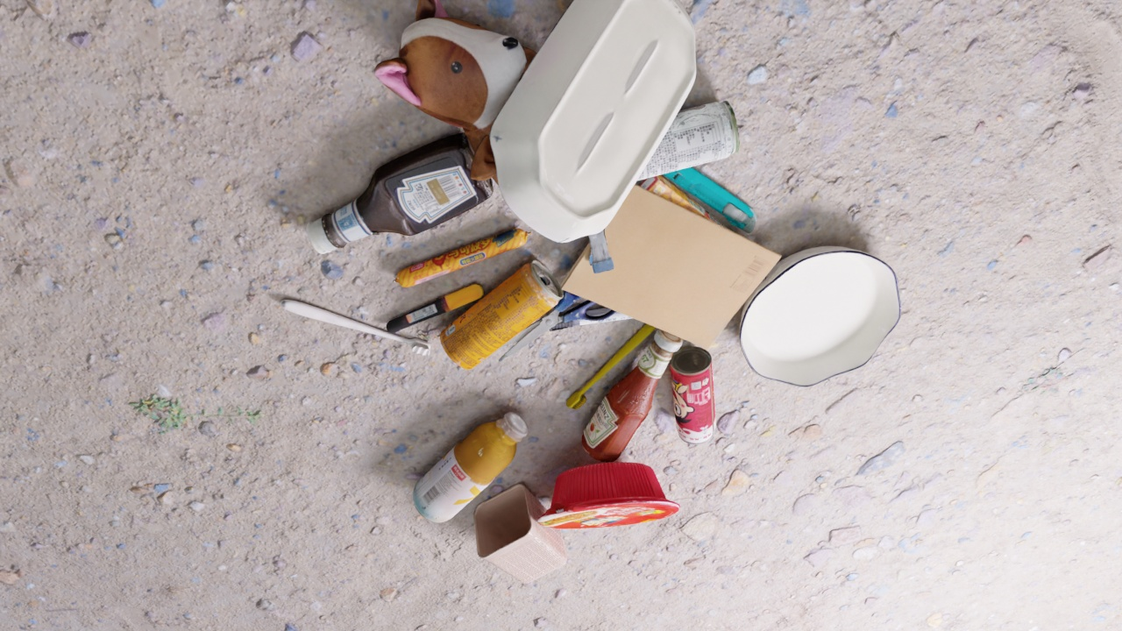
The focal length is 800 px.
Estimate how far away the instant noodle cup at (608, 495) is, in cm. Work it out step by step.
Endpoints: (538, 518), (679, 506)
True size ≈ 19.1 cm
Apparent size = √((679 - 538)² + (518 - 506)²) = 142 px
Depth = focal length × true size / apparent size = 800 × 19.1 / 142 = 107.6 cm
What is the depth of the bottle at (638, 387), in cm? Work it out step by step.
Endpoints: (673, 335), (592, 457)
True size ≈ 18.8 cm
Apparent size = √((673 - 592)² + (457 - 335)²) = 146 px
Depth = focal length × true size / apparent size = 800 × 18.8 / 146 = 103.0 cm
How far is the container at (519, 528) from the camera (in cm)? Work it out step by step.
Endpoints: (493, 496), (538, 579)
True size ≈ 13.4 cm
Apparent size = √((538 - 493)² + (579 - 496)²) = 94 px
Depth = focal length × true size / apparent size = 800 × 13.4 / 94 = 114.0 cm
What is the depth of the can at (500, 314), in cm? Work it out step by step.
Endpoints: (448, 357), (551, 275)
True size ≈ 15.2 cm
Apparent size = √((551 - 448)² + (357 - 275)²) = 132 px
Depth = focal length × true size / apparent size = 800 × 15.2 / 132 = 92.1 cm
